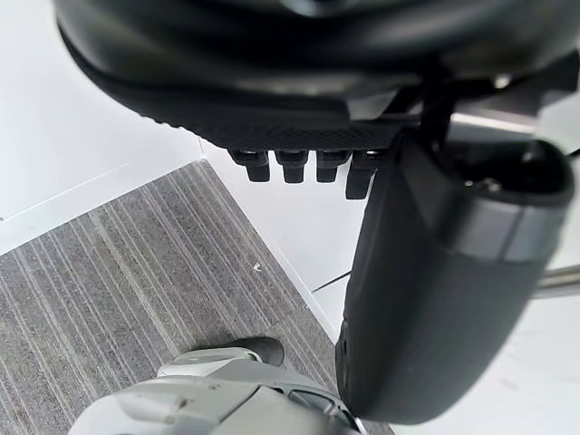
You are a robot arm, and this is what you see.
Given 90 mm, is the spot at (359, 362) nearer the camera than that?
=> Yes.
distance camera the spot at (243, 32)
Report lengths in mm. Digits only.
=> 43
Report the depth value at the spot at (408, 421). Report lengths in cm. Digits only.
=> 6.5
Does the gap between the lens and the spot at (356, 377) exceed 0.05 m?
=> Yes.
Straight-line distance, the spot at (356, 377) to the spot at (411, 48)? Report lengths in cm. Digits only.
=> 7.2
